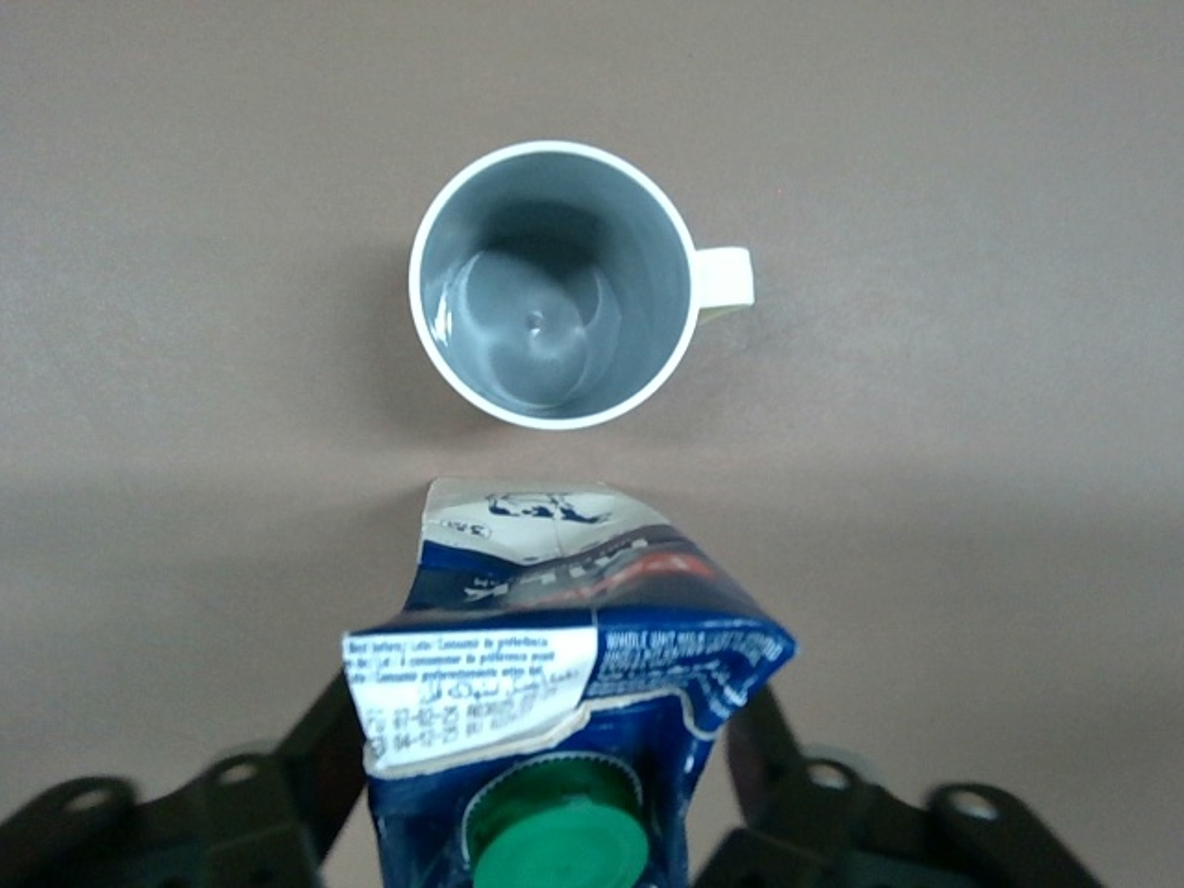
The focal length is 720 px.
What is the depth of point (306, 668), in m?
0.289
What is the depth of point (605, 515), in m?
0.210
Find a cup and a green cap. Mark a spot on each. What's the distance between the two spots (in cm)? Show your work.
Cup: at (565, 287), depth ≈ 28.6 cm
Green cap: at (557, 822), depth ≈ 11.4 cm
Offset in the image plane ≈ 12.5 cm
Depth offset = 28.6 − 11.4 = 17.2 cm
Distance = √(offset in the image plane² + depth offset²) = √(12.5² + 17.2²) = 21.3 cm
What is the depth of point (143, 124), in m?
0.267
